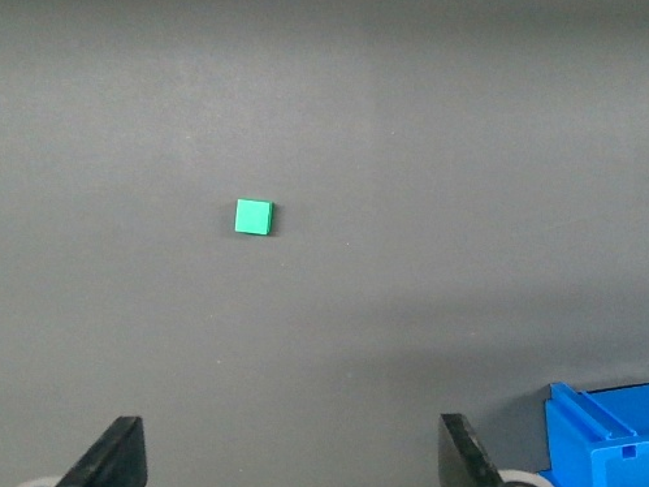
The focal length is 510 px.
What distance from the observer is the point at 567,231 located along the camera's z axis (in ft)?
1.94

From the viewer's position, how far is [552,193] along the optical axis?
1.917 ft

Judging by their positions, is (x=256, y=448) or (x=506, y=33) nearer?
(x=506, y=33)

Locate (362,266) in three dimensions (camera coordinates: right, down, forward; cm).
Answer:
(4.4, 2.7, 59.6)

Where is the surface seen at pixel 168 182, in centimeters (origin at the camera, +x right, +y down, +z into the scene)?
(-18.0, -7.0, 58.4)

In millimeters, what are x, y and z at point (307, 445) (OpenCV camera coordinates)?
(-21, 254, 624)

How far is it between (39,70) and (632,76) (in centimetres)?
66.7

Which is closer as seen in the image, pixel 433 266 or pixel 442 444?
pixel 442 444

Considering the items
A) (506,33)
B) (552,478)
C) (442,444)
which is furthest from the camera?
(552,478)

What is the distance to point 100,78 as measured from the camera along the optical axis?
56.9 centimetres

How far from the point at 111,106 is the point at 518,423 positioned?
2.024ft

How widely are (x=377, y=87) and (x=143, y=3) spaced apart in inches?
10.80

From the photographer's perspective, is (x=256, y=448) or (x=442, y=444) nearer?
(x=442, y=444)

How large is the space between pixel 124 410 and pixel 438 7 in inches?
23.74

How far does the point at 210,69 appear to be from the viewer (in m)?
0.57

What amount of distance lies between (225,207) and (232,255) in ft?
0.19

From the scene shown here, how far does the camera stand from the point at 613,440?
0.47 meters

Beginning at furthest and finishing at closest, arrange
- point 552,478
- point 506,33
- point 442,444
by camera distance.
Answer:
point 552,478
point 506,33
point 442,444

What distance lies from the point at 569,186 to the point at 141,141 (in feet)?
1.63

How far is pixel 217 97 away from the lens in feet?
1.88

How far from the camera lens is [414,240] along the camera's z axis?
592 millimetres

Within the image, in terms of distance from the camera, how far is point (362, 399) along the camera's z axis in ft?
2.02

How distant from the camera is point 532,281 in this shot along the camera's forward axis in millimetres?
597
